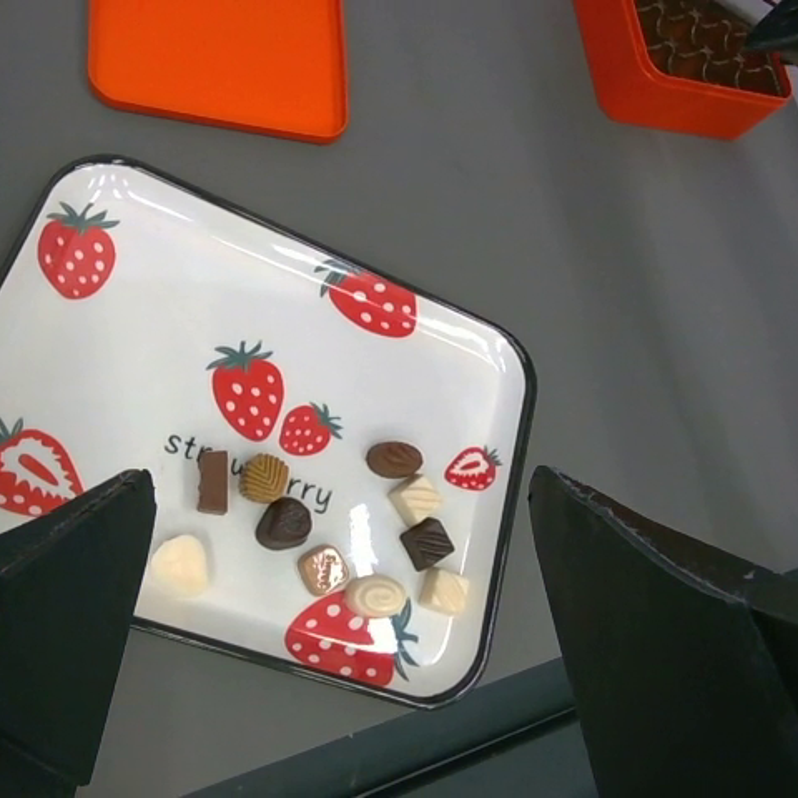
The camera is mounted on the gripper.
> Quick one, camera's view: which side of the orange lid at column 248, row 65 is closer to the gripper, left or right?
right
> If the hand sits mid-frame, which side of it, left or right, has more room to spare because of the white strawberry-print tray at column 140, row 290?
right
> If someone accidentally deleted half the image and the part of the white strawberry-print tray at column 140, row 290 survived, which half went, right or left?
right
